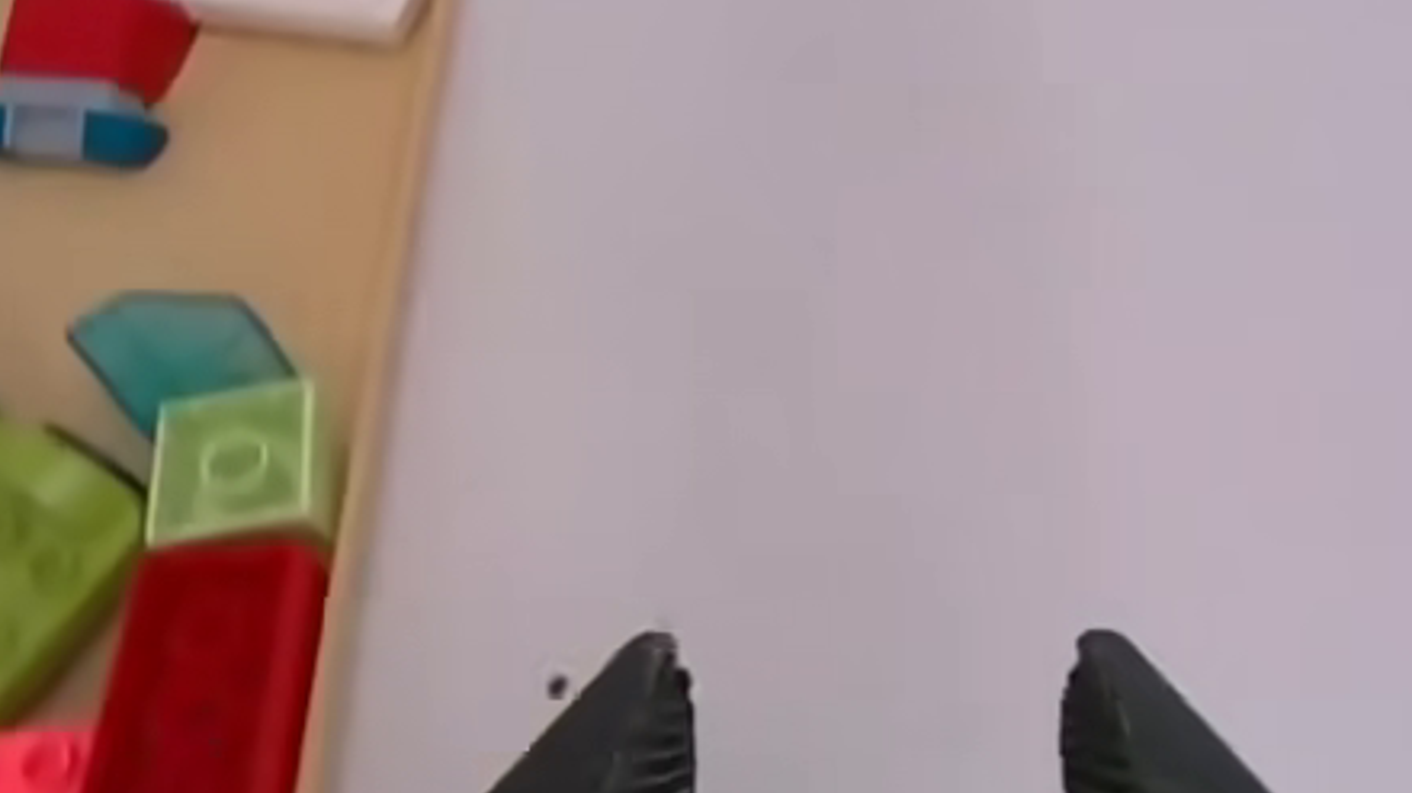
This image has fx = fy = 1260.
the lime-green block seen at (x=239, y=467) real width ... 3.5 cm.
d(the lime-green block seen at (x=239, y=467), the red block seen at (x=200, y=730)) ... 5.3 cm.
